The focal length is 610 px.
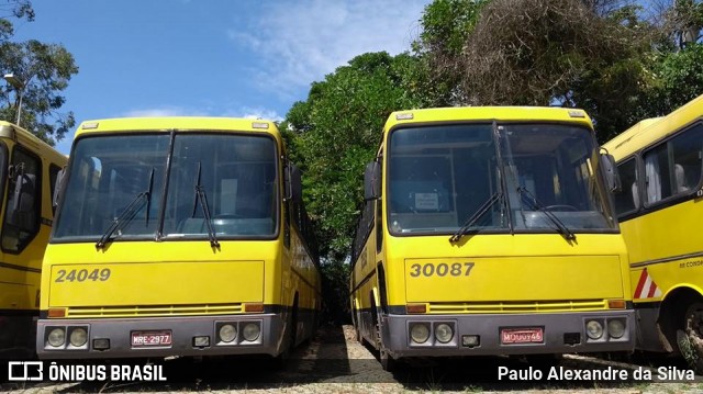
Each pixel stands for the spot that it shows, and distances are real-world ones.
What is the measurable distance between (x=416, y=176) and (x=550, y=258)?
1565 millimetres

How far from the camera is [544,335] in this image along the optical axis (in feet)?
18.7

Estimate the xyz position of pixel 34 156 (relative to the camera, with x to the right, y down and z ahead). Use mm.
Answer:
(-4091, -525, 7895)

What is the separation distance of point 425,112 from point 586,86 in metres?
7.76

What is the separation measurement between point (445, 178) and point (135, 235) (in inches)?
127

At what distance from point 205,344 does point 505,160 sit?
351 centimetres

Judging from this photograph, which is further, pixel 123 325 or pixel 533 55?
pixel 533 55

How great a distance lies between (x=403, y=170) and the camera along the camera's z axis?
21.1 ft

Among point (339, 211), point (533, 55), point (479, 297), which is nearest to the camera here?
point (479, 297)

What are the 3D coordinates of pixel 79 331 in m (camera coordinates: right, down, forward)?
(-2.61, 1.30, 5.88)

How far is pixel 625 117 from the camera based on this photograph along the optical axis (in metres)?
13.4

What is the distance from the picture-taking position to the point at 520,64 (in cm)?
1293

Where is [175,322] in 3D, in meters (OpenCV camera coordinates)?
(-1.71, 1.21, 5.93)

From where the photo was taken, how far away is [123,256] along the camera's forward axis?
6074 mm

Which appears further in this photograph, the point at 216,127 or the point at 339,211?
the point at 339,211

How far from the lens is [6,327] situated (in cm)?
694

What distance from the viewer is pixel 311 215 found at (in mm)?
17422

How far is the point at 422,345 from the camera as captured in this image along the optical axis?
569 centimetres

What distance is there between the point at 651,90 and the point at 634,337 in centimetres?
890

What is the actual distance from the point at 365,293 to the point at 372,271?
163 centimetres

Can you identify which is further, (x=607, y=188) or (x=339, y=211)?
(x=339, y=211)

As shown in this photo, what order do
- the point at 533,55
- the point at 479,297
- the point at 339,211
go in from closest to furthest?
1. the point at 479,297
2. the point at 533,55
3. the point at 339,211

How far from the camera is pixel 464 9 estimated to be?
559 inches
